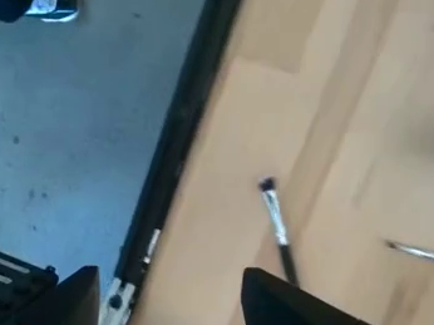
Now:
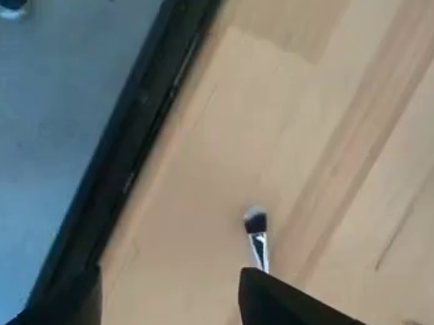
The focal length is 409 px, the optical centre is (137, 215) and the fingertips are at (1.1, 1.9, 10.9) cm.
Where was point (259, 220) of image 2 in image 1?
[269, 182]
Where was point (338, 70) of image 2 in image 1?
[312, 75]
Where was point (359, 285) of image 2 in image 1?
[345, 218]
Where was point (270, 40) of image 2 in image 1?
[264, 62]
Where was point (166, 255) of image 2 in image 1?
[207, 214]
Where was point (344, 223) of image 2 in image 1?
[329, 177]
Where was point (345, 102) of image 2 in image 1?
[319, 96]
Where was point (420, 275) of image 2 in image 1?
[387, 207]
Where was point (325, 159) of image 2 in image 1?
[310, 136]
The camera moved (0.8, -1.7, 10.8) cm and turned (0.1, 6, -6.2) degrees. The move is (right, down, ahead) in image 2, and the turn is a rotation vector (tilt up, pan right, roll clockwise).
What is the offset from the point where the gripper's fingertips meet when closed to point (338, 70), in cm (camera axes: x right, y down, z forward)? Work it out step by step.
Same point in image 1: (312, 75)
Lens distortion: small
With the camera's turn undone = (312, 75) rotated by (-0.1, -6, 6.2) degrees = (277, 98)
Parallax in x = 277 - 338 = -61 px
Pixels from centre = 277 - 137 = 140 px
Depth = (focal length * move right - pixels from centre * move ahead) / parallax = (409 * 0.8 - 140 * 10.8) / (-61) = (327.2 - 1512) / (-61) = -1184.8 / (-61) = 19.4 cm
Right of the camera = (x - centre x) * depth / focal length = (338 - 137) * 19.4 / 409 = 9.5 cm
Down from the camera = (y - centre y) * depth / focal length = (70 - 215) * 19.4 / 409 = -6.9 cm
From the fingertips = (right, down, depth) - fingertips = (9.5, -6.9, 19.4) - (1.1, 1.9, 10.9) = (8.4, -8.8, 8.5) cm
Would closing now pinch that exact spot? no
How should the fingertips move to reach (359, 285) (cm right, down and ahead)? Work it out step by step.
Same point in image 1: (345, 218)
Lens distortion: small
With the camera's turn undone = (345, 218) rotated by (-0.1, -6, 6.2) degrees = (292, 238)
Parallax in x = 292 - 359 = -67 px
Pixels from centre = 292 - 137 = 155 px
Depth = (focal length * move right - pixels from centre * move ahead) / parallax = (409 * 0.8 - 155 * 10.8) / (-67) = (327.2 - 1674) / (-67) = -1346.8 / (-67) = 20.1 cm
Right of the camera ~ 11.1 cm
Down from the camera ~ 3.5 cm
From the fingertips = (right, down, depth) - fingertips = (11.1, 3.5, 20.1) - (1.1, 1.9, 10.9) = (10.0, 1.6, 9.2) cm
Would closing now pinch that exact spot? no
